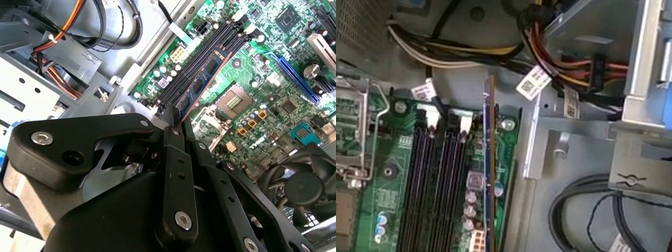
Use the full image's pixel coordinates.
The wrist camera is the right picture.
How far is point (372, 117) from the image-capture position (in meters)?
0.275

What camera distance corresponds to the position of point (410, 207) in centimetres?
28.5

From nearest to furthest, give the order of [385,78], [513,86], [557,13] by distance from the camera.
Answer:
[557,13] < [385,78] < [513,86]

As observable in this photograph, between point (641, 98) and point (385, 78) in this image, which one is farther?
point (385, 78)

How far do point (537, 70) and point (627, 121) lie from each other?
0.390 feet

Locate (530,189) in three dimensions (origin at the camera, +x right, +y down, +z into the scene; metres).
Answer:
(0.018, 0.044, 0.314)

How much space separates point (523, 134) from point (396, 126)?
0.086 metres

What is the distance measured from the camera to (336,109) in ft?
0.927

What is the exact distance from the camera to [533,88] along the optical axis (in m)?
0.274

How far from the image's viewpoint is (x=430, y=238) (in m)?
0.288

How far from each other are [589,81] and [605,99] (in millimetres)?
17

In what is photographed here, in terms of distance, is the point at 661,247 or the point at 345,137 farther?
the point at 661,247

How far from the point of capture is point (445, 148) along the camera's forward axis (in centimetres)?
28.6

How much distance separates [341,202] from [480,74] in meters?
0.126

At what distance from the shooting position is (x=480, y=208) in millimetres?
288

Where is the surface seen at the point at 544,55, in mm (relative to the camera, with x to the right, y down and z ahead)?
(23, -41, 264)

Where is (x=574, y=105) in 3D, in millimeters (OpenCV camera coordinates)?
(41, -12, 269)

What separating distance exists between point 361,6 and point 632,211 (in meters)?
0.220

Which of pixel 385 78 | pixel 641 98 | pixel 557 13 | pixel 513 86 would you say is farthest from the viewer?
pixel 513 86

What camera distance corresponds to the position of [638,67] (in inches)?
5.94

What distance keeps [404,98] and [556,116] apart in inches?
4.02

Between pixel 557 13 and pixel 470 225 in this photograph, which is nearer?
pixel 557 13

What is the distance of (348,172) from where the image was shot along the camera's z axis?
28.2cm
